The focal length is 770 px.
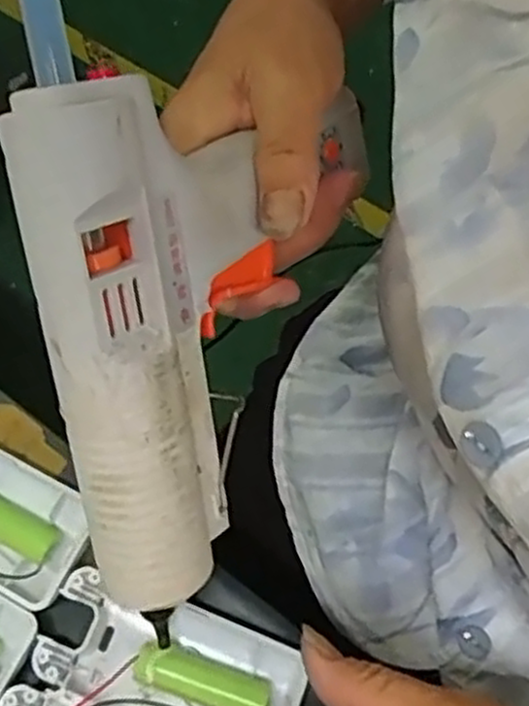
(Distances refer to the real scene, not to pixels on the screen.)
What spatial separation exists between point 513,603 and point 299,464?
11.7 cm

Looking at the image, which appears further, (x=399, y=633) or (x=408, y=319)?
(x=399, y=633)

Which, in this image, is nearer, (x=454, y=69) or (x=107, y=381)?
(x=107, y=381)

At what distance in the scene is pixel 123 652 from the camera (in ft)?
0.98

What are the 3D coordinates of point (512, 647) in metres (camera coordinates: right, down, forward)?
(0.100, 0.118, 0.328)

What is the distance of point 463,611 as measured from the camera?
1.099ft

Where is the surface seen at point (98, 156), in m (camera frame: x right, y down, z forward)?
(-0.047, -0.055, 0.210)

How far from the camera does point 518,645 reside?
1.076 ft

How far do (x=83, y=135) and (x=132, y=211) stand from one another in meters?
0.03

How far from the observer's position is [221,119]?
27.6 cm

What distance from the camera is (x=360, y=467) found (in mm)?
383

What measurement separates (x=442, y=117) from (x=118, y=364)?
12.9 centimetres

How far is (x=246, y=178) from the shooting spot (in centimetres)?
27.0

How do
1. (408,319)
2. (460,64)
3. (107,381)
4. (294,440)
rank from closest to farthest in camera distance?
(107,381) < (460,64) < (408,319) < (294,440)

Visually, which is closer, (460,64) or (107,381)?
(107,381)

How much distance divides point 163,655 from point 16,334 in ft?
3.01

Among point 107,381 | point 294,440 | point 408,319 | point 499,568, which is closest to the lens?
point 107,381

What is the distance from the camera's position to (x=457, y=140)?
247 mm

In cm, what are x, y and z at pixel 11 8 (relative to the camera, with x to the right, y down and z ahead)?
(-45.9, -62.5, 133.4)

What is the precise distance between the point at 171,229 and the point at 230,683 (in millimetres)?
164

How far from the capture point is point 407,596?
1.182 ft

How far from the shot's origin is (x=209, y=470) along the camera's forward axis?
0.28m

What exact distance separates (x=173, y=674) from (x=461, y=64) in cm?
23.7
